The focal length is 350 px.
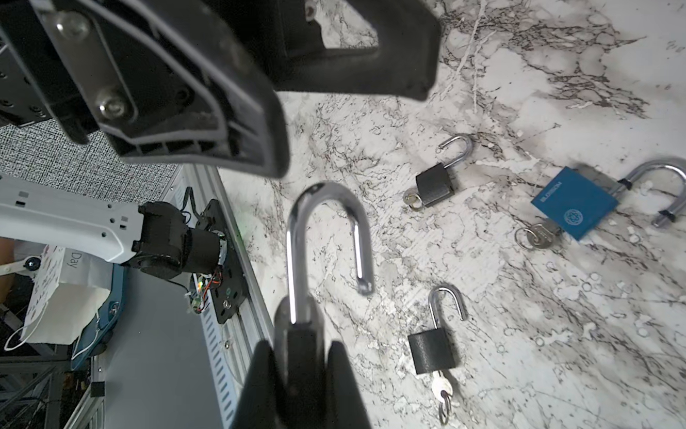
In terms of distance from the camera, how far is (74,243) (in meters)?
0.380

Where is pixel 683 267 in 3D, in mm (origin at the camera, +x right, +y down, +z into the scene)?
(197, 26, 231)

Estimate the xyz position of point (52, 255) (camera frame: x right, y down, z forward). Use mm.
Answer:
(-733, 97, 817)

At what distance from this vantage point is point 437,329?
0.307 m

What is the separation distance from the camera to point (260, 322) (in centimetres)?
46.2

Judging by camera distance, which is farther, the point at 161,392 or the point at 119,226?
the point at 161,392

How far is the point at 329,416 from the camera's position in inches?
2.94

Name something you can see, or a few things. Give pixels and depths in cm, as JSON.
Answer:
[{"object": "small black padlock", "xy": [302, 382], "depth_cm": 8.0}]

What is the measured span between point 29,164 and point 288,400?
0.805 meters

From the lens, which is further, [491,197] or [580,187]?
[491,197]

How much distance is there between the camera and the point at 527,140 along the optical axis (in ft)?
0.968

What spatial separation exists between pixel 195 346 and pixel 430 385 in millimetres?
387

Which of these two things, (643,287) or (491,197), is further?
(491,197)

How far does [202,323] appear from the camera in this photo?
0.547 m

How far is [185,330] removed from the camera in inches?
22.74

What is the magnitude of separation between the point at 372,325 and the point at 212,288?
0.290 m

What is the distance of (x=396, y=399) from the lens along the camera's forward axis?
32.9cm

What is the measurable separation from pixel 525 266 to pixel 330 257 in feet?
0.650
